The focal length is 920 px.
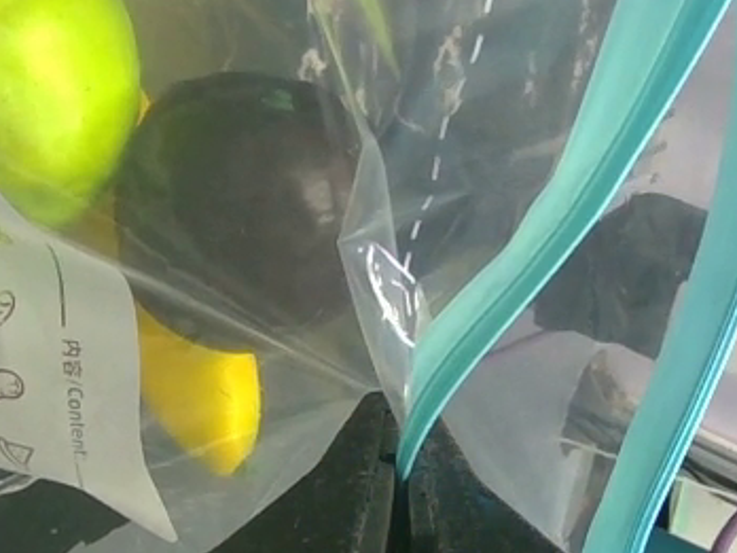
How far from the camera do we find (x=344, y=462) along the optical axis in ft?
0.359

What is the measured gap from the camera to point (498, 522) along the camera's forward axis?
0.090 meters

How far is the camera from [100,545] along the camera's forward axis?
41.5cm

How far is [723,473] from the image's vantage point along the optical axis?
0.798 meters

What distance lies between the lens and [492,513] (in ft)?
0.304

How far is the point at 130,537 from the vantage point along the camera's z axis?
430mm
